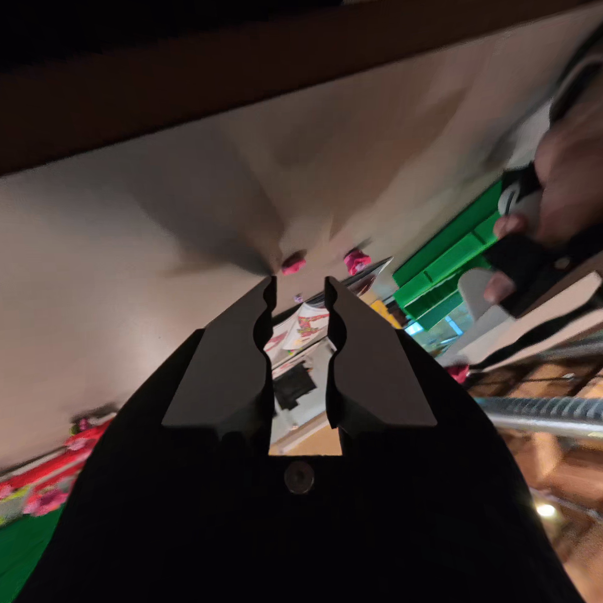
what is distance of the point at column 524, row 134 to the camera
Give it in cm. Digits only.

19.2

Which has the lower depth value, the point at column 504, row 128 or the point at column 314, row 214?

point at column 314, row 214

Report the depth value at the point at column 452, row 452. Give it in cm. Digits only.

5.8

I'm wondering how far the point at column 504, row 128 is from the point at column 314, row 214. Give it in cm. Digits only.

14.6

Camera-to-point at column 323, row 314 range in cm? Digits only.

26.2

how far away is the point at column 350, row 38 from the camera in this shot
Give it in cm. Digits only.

7.0

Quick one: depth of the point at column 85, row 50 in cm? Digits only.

5.3

